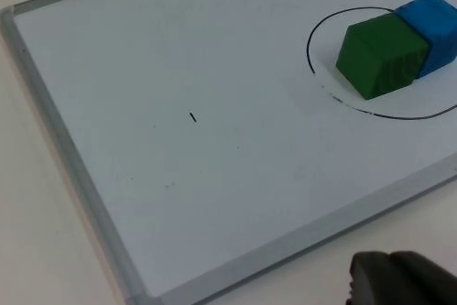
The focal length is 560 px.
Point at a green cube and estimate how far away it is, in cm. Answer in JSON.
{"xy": [382, 55], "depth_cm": 47.2}
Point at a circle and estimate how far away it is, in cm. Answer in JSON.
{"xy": [429, 98], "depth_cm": 50.5}
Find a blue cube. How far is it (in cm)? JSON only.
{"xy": [429, 14], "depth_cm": 49.9}
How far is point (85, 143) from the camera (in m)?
0.49
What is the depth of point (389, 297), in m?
0.10
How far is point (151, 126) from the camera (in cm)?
50.0
